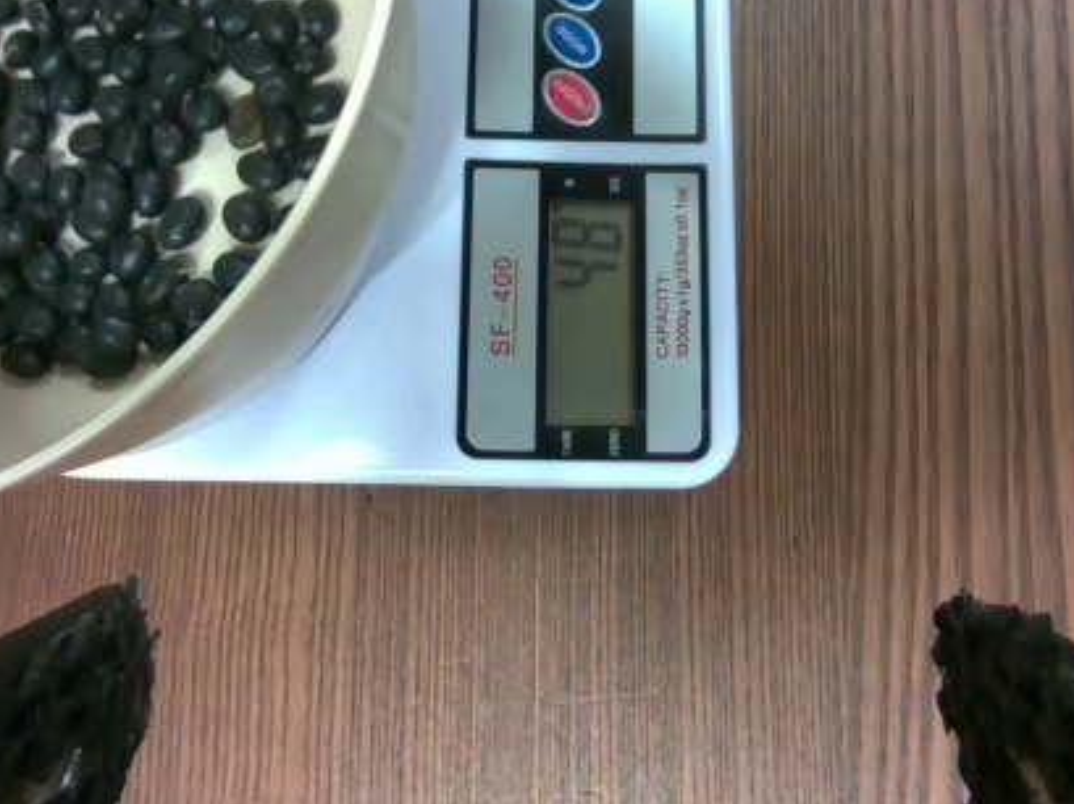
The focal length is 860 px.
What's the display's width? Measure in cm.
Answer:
Probably around 2.0 cm.
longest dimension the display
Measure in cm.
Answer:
Best guess, 5.2 cm.
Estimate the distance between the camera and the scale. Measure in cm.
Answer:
19.1 cm from the camera.
